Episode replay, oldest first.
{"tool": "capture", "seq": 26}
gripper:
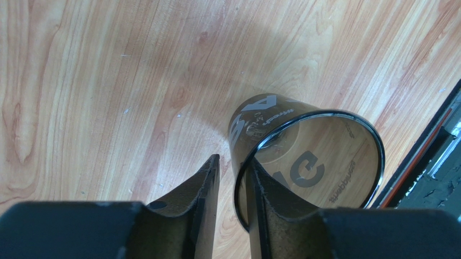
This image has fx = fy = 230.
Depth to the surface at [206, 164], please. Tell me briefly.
Close to 12.3 centimeters.
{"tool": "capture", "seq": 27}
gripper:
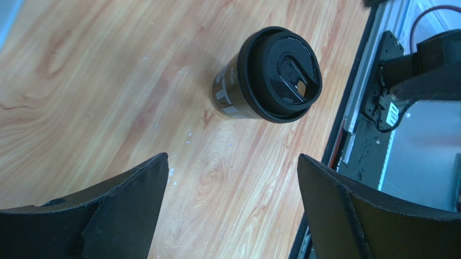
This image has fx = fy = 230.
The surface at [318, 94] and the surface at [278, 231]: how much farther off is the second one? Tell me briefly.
The surface at [278, 231] is 11.5 centimeters farther back.
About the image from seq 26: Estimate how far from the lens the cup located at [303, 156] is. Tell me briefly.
It's about 19.0 centimeters away.
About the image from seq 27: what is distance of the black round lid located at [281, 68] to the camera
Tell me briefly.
Maybe 20.4 centimeters.
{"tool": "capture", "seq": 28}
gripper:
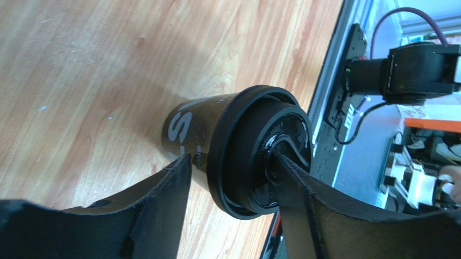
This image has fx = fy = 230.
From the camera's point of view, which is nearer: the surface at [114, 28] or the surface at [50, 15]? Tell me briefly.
The closer one is the surface at [50, 15].
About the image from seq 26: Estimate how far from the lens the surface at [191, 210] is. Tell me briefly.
Maybe 6.4 centimeters.
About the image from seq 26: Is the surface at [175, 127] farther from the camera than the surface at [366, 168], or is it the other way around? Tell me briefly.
I think the surface at [175, 127].
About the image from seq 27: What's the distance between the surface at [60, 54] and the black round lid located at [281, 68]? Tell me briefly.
About 20.7 centimeters.
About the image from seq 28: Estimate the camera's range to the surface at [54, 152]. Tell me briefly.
Approximately 15.6 centimeters.
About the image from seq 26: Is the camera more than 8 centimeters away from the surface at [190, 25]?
yes
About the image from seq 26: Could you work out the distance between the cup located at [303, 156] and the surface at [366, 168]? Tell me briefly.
Roughly 5.3 centimeters.
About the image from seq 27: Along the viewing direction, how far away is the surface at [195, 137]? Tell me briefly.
Around 27.8 centimeters.
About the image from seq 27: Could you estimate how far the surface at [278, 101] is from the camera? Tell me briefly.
Roughly 19.7 centimeters from the viewpoint.
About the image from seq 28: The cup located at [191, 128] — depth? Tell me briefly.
Looks like 16.0 centimeters.
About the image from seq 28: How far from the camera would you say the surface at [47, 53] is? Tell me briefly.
About 14.7 centimeters from the camera.
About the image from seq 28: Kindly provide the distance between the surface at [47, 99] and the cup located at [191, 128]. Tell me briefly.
roughly 9.4 centimeters
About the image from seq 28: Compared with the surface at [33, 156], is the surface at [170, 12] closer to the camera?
no
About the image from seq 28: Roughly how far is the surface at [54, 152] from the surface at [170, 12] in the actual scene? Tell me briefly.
About 14.0 centimeters, straight-line.
